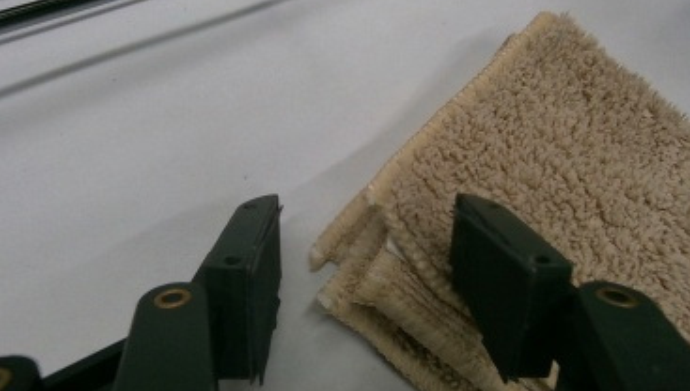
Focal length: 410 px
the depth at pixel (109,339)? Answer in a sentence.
The distance between the camera and pixel (109,339) comes out to 3.7in.
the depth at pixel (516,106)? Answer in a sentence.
The distance between the camera and pixel (516,106) comes out to 5.2in.
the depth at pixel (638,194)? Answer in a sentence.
The distance between the camera and pixel (638,194) comes out to 5.1in.
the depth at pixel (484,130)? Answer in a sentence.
The distance between the camera and pixel (484,130) comes out to 4.9in.
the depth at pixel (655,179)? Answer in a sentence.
The distance between the camera and pixel (655,179) comes out to 5.4in.
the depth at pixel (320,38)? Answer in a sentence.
The distance between the camera and pixel (320,38) comes out to 6.1in.
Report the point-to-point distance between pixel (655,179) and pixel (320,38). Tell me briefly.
Between pixel (655,179) and pixel (320,38), the distance is 4.9in.
